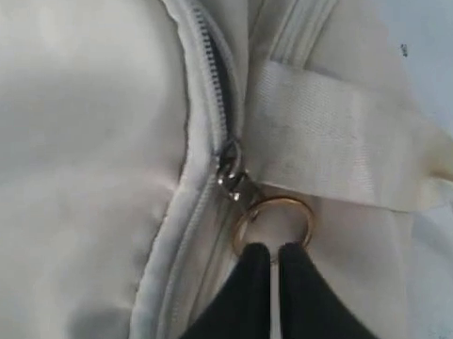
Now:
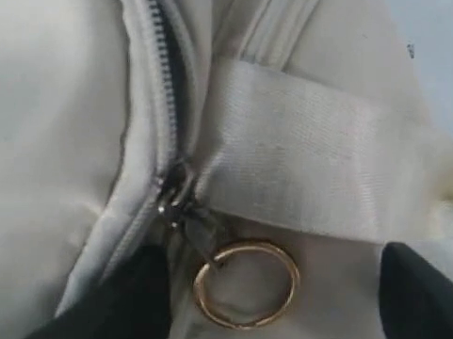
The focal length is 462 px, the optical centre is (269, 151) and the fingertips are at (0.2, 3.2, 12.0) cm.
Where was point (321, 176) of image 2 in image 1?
[332, 151]
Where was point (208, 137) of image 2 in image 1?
[248, 123]
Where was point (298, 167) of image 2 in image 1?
[314, 144]
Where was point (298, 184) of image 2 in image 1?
[314, 157]
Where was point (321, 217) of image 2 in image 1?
[331, 185]
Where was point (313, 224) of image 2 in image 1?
[324, 190]
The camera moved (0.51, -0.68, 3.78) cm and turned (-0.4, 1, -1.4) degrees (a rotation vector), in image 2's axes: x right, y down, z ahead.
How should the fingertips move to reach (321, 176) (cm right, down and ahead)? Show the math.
Same point in image 1: (332, 151)
Lens distortion: small
With the camera's turn undone = (332, 151) rotated by (0.4, -1, 1.4) degrees = (324, 149)
Disparity in y = 149 − 176 = -27 px
Pixels from centre = 149 − 151 = -2 px
Depth = (focal length × move down − pixels from centre × move ahead) ÷ disparity = (462 × (-0.68) − (-2) × 3.78) ÷ (-27) = (-314.16 − (-7.56)) ÷ (-27) = -306.6 ÷ (-27) = 11.4 cm
Right of the camera = (x − centre x) × depth ÷ focal length = (321 − 269) × 11.4 ÷ 462 = 1.3 cm
Down from the camera = (y − centre y) × depth ÷ focal length = (176 − 151) × 11.4 ÷ 462 = 0.6 cm
From the fingertips = (right, down, depth) − fingertips = (1.3, 0.6, 11.4) − (0.2, 3.2, 12.0) = (1.1, -2.6, -0.6) cm
Would the fingertips close on that exact spot? no
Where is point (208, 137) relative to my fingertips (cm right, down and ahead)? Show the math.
Same point in image 1: (248, 123)
Lens distortion: small
With the camera's turn undone = (248, 123) rotated by (0.4, -1, 1.4) degrees = (241, 119)
Disparity in x = 241 − 208 = 33 px
Pixels from centre = 241 − 269 = -28 px
Depth = (focal length × move right − pixels from centre × move ahead) ÷ disparity = (462 × 0.51 − (-28) × 3.78) ÷ 33 = (235.62 − (-105.84)) ÷ 33 = 341.46 ÷ 33 = 10.3 cm
Right of the camera = (x − centre x) × depth ÷ focal length = (208 − 269) × 10.3 ÷ 462 = -1.4 cm
Down from the camera = (y − centre y) × depth ÷ focal length = (137 − 151) × 10.3 ÷ 462 = -0.3 cm
From the fingertips = (right, down, depth) − fingertips = (-1.4, -0.3, 10.3) − (0.2, 3.2, 12.0) = (-1.6, -3.5, -1.7) cm
Would the fingertips close on that exact spot? no
